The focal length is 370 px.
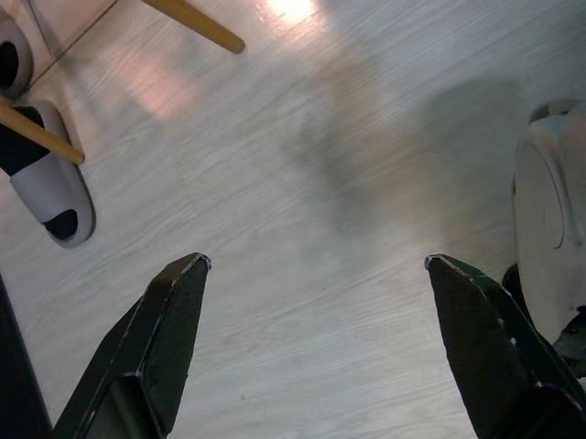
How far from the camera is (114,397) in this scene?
0.064 metres

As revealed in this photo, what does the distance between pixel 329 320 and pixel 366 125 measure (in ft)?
0.858

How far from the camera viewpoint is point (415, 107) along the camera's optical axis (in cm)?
42.5

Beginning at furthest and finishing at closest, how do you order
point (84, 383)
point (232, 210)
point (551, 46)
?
point (232, 210) → point (551, 46) → point (84, 383)

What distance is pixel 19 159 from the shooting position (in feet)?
1.939

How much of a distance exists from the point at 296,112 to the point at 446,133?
0.600 feet

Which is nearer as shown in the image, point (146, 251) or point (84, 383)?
point (84, 383)

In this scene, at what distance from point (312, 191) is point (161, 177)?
0.240m

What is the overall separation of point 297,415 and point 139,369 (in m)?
0.544

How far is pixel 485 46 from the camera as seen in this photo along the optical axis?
1.287ft

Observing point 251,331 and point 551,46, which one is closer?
point 551,46

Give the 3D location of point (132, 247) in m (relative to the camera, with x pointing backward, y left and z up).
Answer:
(-0.607, 0.266, -0.048)

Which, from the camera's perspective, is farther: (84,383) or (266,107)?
(266,107)

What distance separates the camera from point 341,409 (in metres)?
0.513

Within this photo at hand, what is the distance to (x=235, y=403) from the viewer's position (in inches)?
22.85

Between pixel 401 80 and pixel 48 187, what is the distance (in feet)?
1.857

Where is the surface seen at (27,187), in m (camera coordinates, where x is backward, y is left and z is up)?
(-0.596, 0.432, 0.050)

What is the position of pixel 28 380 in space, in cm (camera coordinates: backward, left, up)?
(-74.8, 53.7, -32.8)

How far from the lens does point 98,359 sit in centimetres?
6.7

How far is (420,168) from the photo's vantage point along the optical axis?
43.1 cm

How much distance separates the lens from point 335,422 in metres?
0.518

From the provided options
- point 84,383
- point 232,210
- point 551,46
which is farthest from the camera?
point 232,210

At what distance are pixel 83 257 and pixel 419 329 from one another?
567 millimetres
